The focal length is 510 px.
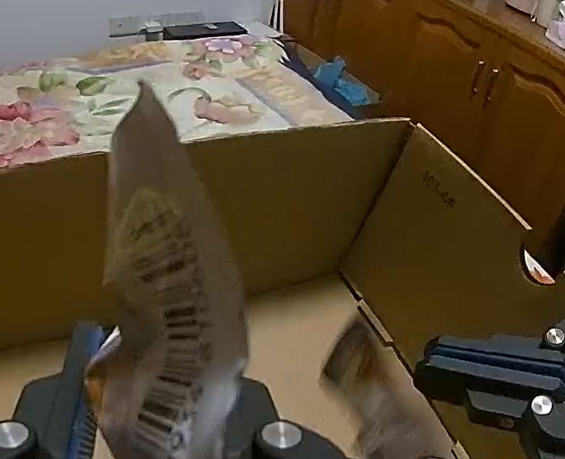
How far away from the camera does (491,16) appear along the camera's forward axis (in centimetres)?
132.5

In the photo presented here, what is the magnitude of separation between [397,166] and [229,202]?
11.3 cm

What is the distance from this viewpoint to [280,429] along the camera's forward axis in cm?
8.3

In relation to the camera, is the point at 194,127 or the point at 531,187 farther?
the point at 531,187

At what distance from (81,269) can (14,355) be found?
72mm

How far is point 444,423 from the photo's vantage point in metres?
0.29

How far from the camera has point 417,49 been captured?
1561mm

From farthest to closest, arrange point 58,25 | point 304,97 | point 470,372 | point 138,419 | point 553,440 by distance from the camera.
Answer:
point 58,25
point 304,97
point 470,372
point 553,440
point 138,419

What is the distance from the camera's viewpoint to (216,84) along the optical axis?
1.17 m

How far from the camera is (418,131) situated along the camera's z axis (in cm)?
29.8

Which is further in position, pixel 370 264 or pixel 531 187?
pixel 531 187

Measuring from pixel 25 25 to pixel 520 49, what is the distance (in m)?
1.70

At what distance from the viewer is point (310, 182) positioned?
0.29 metres

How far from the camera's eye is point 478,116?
1.43 metres

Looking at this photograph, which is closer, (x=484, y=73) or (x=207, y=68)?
(x=207, y=68)

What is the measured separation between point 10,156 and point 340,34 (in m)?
1.41

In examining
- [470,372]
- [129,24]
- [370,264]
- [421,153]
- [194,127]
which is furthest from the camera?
[129,24]

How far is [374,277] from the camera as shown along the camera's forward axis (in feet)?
1.11

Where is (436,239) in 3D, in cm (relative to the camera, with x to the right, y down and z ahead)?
(9.3, 0.6, 29.3)

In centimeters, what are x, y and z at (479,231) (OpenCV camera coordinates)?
(11.1, 0.2, 26.8)

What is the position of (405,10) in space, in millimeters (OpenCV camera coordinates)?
(442, -706, 1549)

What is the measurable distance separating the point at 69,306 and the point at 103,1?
1.83m

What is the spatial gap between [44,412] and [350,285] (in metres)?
0.29
